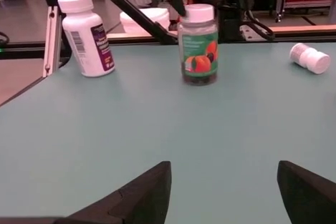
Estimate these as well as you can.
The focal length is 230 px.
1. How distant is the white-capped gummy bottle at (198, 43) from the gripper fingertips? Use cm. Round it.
27cm
